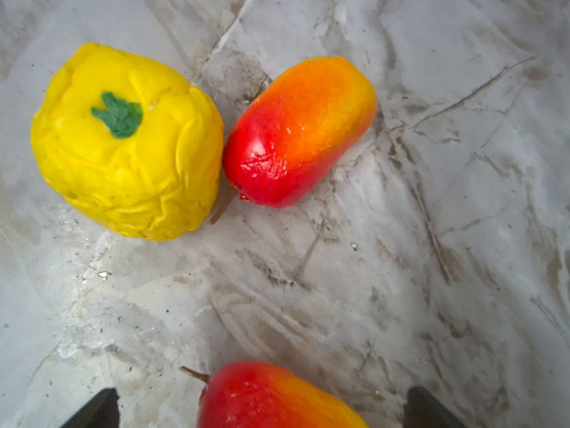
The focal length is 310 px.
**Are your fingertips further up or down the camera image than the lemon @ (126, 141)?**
down

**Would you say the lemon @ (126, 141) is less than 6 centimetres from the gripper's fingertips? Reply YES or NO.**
NO

